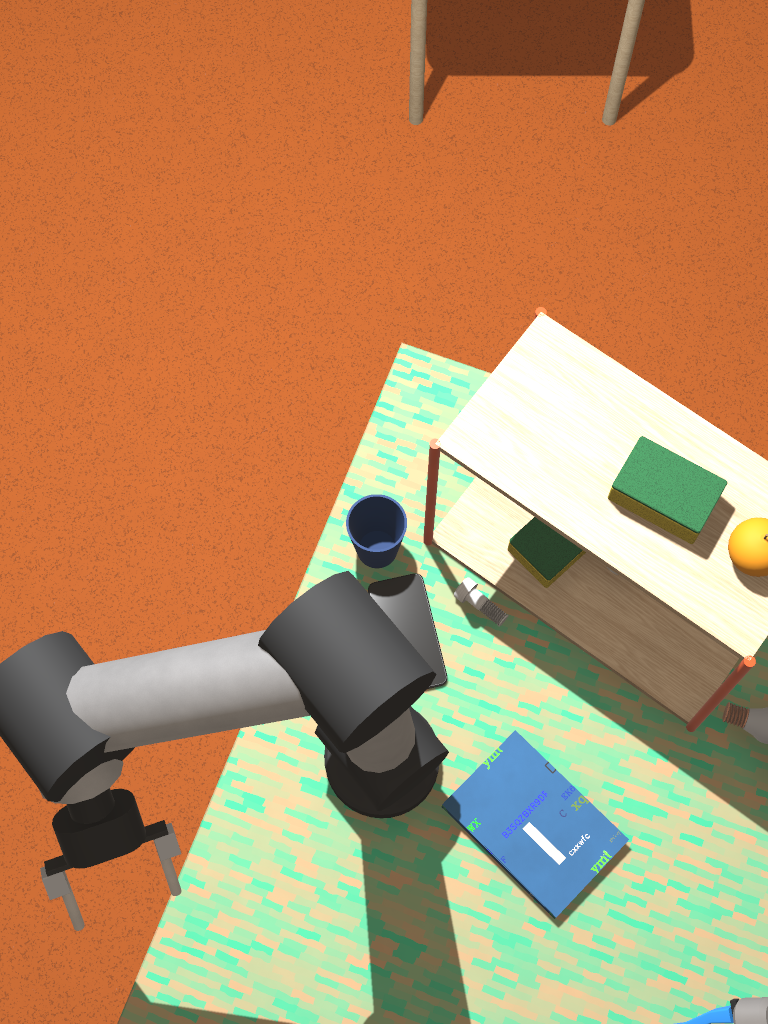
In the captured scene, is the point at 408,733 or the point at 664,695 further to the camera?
the point at 664,695

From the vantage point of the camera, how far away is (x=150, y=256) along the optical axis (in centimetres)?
292.4

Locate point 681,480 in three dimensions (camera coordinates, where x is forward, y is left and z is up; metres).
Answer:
(1.605, -0.310, 0.033)

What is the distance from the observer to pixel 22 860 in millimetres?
2541

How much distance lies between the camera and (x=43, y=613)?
2.685 meters

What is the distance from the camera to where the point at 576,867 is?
181.2 centimetres

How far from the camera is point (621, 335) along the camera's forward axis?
2865 millimetres

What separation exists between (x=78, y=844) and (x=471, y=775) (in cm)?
56.0

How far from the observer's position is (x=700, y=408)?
9.231ft

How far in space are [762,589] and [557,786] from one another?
1.285ft

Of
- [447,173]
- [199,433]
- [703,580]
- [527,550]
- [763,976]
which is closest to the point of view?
[703,580]

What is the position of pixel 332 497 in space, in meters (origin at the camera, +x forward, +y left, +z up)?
(2.757, 0.092, 0.026)

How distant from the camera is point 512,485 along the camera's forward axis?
5.404ft

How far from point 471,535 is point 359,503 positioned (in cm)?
16.6

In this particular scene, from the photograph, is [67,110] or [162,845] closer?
[162,845]

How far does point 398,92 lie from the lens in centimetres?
304.7

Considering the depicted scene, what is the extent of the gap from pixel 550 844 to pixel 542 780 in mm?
76
